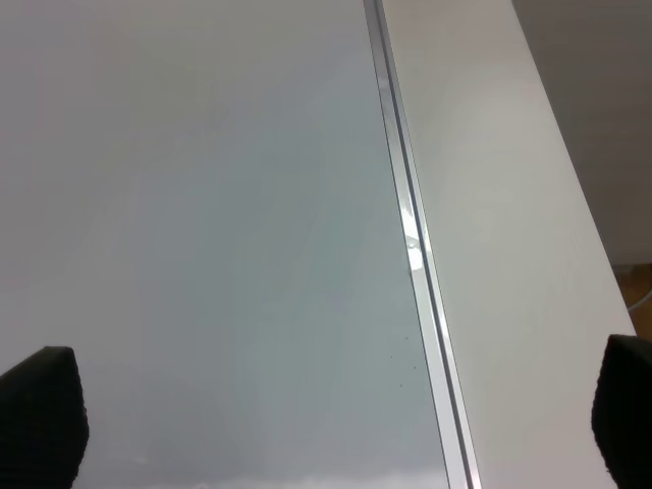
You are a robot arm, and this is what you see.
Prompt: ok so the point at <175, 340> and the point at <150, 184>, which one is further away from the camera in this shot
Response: The point at <150, 184>.

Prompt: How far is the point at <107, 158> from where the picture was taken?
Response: 494 millimeters.

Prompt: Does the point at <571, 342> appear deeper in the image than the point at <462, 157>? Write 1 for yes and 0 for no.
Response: 0

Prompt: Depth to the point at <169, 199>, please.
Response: 477 millimeters.

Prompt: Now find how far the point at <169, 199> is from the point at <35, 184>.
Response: 100 millimeters.

